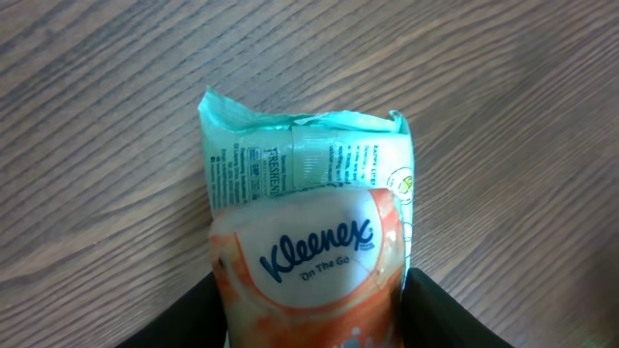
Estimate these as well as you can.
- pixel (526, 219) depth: 25.0 cm
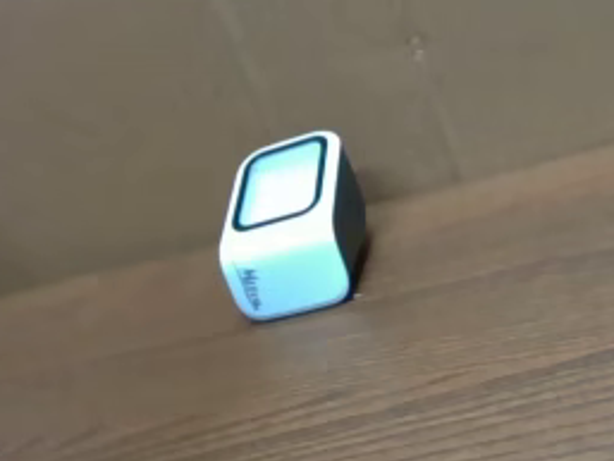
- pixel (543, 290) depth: 45.0 cm
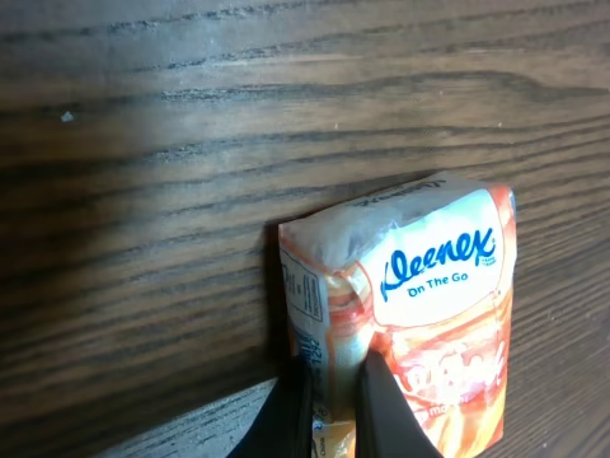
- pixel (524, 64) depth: 11.8 cm
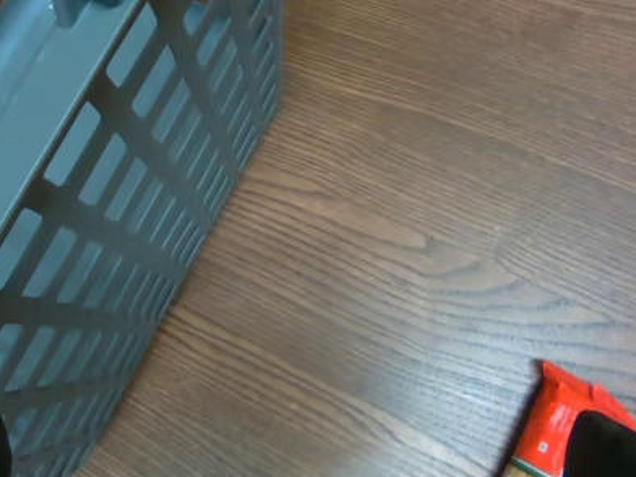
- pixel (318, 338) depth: 36.9 cm
